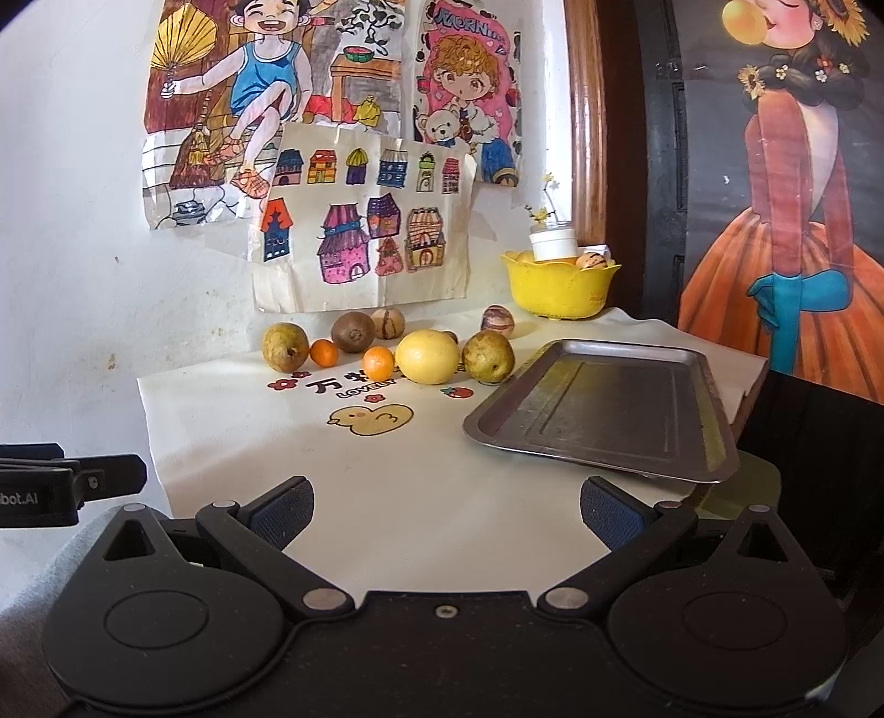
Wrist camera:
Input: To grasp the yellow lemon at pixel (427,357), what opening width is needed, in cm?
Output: about 6.4 centimetres
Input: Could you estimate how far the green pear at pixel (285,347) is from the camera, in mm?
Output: about 396 millimetres
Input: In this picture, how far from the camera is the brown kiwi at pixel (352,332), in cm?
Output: about 47.3 centimetres
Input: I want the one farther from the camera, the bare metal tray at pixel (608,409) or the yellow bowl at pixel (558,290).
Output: the yellow bowl
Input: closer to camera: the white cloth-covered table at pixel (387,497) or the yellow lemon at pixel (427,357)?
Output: the white cloth-covered table
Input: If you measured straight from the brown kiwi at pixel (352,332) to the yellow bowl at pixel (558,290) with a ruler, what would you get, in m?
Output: about 0.334 metres
